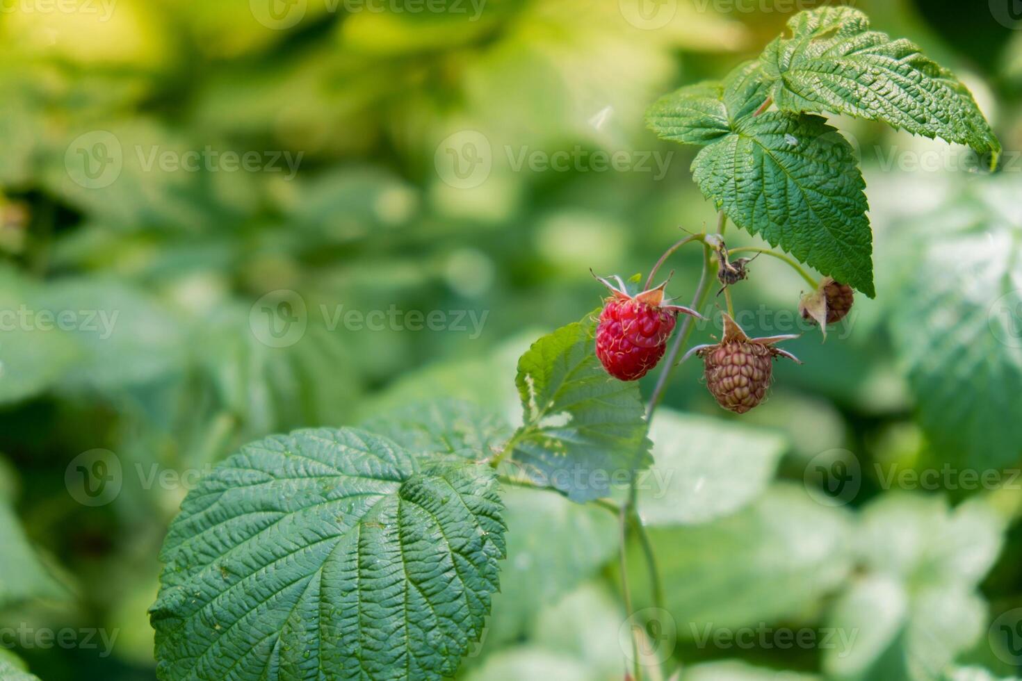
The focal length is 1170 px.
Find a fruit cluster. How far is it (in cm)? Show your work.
Location: (724, 358)
Edge pixels: (596, 338), (847, 313)
Apparent span = √((847 − 596)² + (338 − 313)²) = 252 px
Real span ≈ 5.2 cm
Depth = focal length × real span ÷ apparent span = 1170 × 5.2 ÷ 252 = 24.1 cm
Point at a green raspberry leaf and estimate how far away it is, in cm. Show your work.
Location: (871, 78)
Edge pixels: (773, 42), (1000, 144)
Apparent span = √((1000 − 773)² + (144 − 42)²) = 249 px
Real span ≈ 5.2 cm
Depth = focal length × real span ÷ apparent span = 1170 × 5.2 ÷ 249 = 24.4 cm
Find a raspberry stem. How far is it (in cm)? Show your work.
Location: (685, 324)
Edge pixels: (646, 426), (726, 215)
Apparent span = √((726 − 646)² + (426 − 215)²) = 226 px
Real span ≈ 5.0 cm
Depth = focal length × real span ÷ apparent span = 1170 × 5.0 ÷ 226 = 25.9 cm
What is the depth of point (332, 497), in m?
0.251
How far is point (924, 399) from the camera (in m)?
0.358
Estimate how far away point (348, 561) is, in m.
0.241
